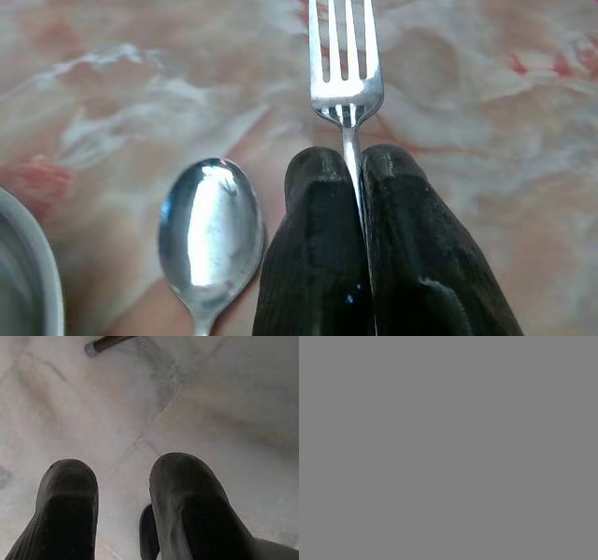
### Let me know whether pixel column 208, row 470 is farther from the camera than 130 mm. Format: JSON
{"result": false}

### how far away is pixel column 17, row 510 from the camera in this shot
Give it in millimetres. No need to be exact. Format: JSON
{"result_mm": 634}

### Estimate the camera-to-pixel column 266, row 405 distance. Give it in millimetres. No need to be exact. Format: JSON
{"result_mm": 692}

